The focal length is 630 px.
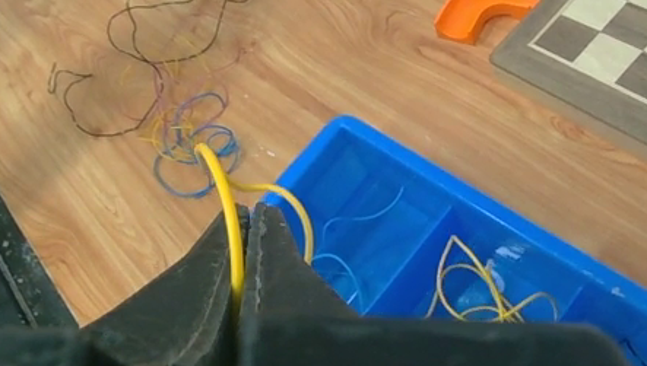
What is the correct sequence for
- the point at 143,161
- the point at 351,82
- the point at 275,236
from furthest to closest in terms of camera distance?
the point at 143,161, the point at 351,82, the point at 275,236

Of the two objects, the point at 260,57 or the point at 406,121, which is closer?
the point at 406,121

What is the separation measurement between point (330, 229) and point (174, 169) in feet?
0.565

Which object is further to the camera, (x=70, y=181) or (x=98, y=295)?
(x=70, y=181)

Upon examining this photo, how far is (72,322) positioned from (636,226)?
1.393 ft

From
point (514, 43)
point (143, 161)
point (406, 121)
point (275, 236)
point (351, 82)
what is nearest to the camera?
point (275, 236)

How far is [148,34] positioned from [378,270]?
370mm

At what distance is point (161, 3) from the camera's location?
0.656 meters

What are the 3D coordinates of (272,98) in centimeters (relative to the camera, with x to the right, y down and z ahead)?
(-4.6, -7.4, 54.4)

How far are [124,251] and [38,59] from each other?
0.304 metres

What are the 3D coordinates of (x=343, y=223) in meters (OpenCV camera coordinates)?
(0.014, 0.029, 0.456)

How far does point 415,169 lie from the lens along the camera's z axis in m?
0.372

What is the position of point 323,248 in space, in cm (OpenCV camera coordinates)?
(-0.1, 4.7, 45.7)

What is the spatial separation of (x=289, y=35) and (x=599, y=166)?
0.935ft

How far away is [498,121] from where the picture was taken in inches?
18.24

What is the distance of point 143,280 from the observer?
0.505 metres

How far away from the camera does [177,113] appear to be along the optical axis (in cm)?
57.5

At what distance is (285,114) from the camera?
0.532 m

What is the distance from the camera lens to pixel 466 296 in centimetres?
41.1

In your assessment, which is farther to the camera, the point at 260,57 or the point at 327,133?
the point at 260,57

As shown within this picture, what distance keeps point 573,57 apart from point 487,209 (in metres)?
0.159

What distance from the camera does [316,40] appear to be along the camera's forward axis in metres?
0.557

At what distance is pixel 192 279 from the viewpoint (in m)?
0.096
